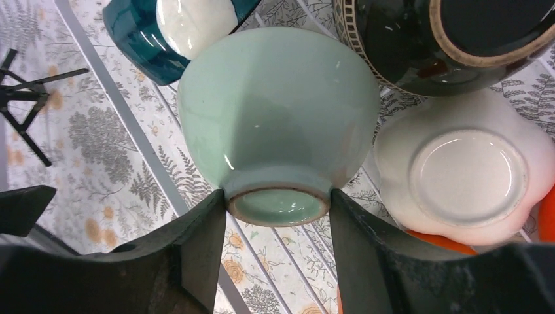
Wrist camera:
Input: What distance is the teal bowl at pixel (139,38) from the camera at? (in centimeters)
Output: 15.6
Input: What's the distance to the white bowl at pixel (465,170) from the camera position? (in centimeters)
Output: 14.4
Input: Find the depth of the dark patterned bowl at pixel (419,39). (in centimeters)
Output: 11.2
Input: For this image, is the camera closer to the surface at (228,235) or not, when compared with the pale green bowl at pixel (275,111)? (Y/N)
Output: N
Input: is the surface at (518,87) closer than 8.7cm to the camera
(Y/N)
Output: N
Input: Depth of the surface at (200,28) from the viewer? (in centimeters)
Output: 14.8
